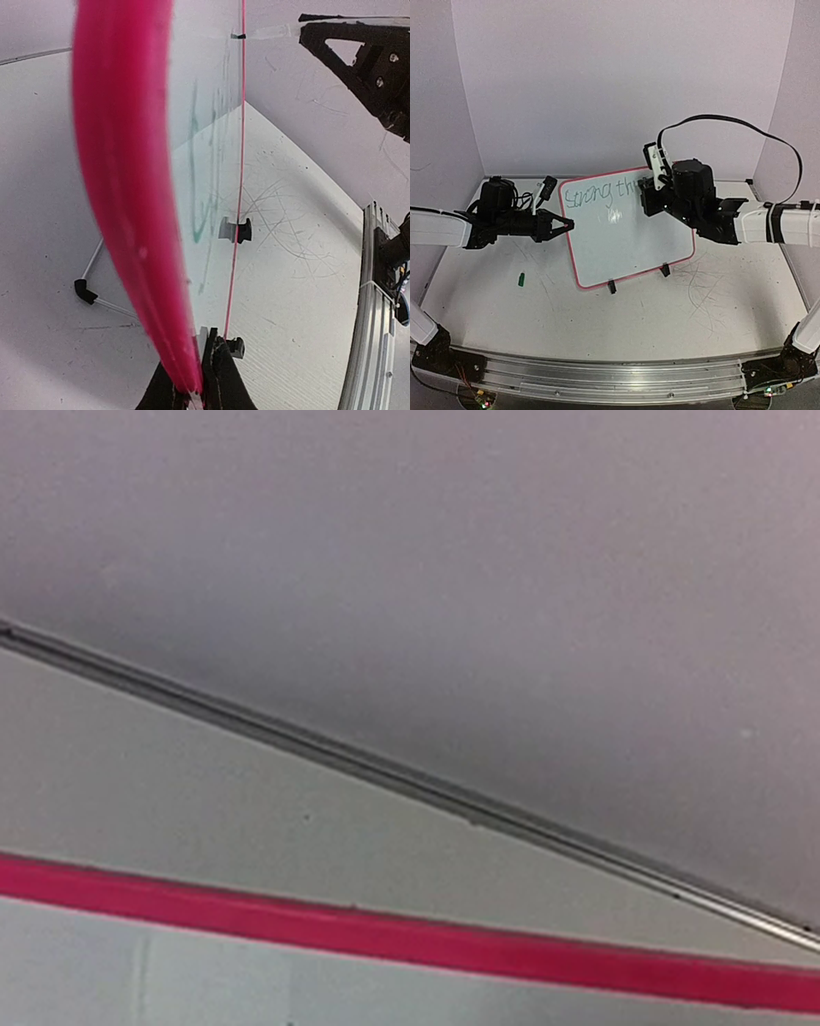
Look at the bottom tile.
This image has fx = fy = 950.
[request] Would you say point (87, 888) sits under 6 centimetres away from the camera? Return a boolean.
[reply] false
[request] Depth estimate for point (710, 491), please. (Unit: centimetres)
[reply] about 44.8 centimetres
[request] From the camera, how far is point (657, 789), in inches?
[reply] about 21.4 inches
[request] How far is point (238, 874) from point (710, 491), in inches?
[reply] about 12.7 inches
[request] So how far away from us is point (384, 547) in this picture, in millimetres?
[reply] about 566 millimetres
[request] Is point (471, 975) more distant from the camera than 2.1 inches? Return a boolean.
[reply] true
